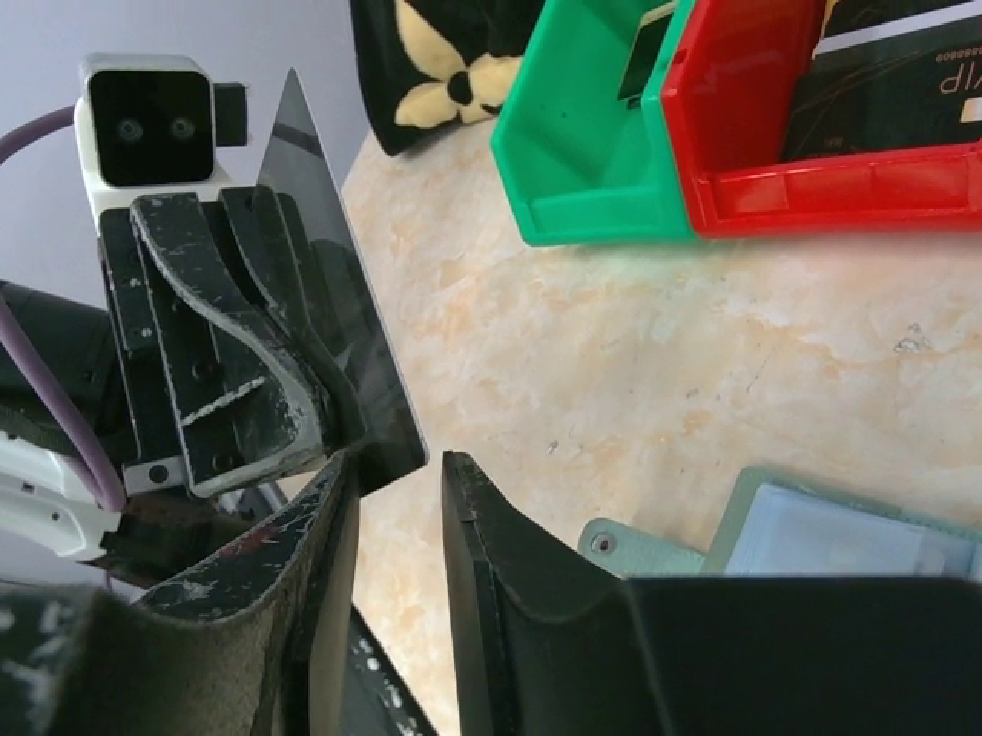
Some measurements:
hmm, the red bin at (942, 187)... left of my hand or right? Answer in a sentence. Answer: Measured against the claw, the red bin at (942, 187) lies right.
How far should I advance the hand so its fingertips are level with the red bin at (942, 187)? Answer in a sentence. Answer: Along where the gripper points, the separation between its tips and the red bin at (942, 187) is 10.4 centimetres.
